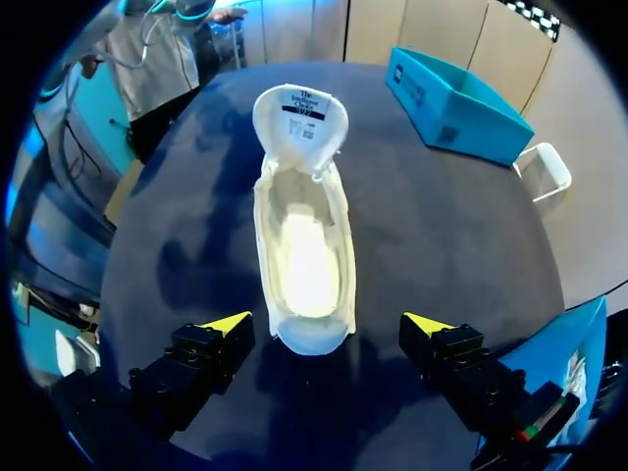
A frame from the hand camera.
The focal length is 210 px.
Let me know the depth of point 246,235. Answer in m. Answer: ~0.258 meters
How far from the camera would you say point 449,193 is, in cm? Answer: ~30.6 centimeters
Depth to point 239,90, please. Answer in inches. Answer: ~18.1 inches
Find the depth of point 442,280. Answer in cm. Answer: ~24.2 centimeters
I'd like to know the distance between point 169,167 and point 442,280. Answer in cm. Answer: ~52.8 centimeters
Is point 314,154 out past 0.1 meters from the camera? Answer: Yes
